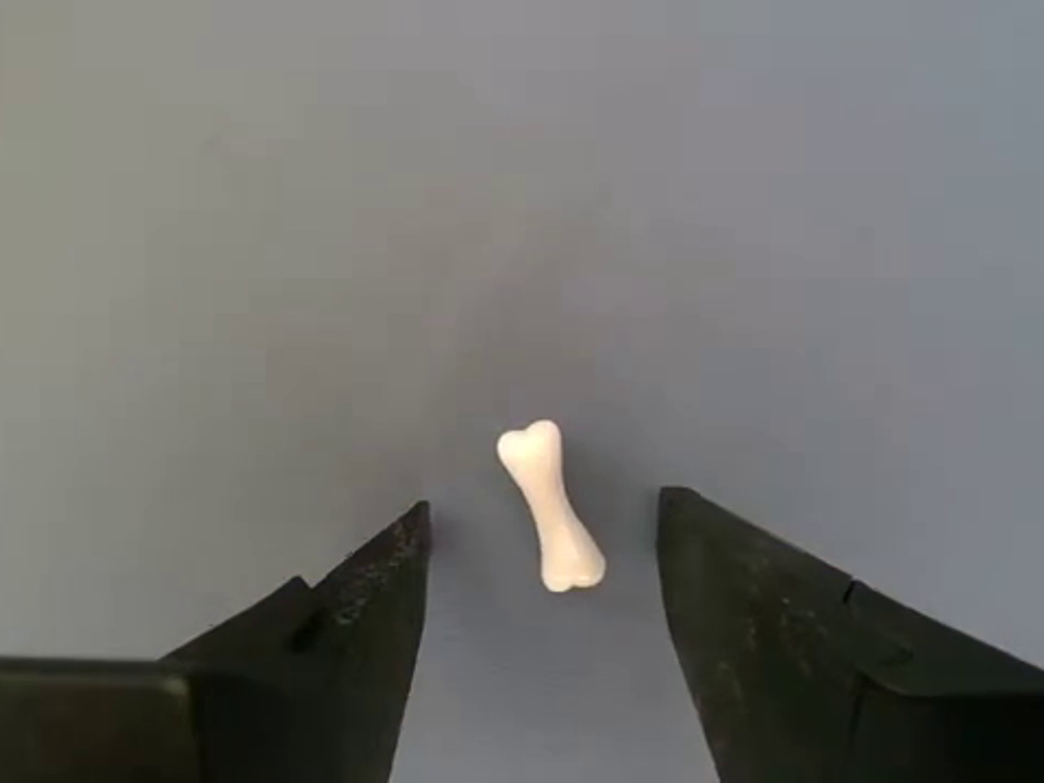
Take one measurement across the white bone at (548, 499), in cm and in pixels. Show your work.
True size ≈ 2.3 cm
Endpoints: (524, 430), (578, 587)
Size in the image = sqrt((578 - 524)^2 + (587 - 430)^2) = 166 px
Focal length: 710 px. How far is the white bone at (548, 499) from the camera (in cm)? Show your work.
Distance = focal length * true size / size in the image = 710 * 2.3 / 166 = 9.8 cm
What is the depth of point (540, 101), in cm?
10.3
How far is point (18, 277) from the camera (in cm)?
10.2
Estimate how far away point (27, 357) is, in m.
0.102
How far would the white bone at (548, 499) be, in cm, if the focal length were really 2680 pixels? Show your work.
Distance = focal length * true size / size in the image = 2680 * 2.3 / 166 = 37.1 cm
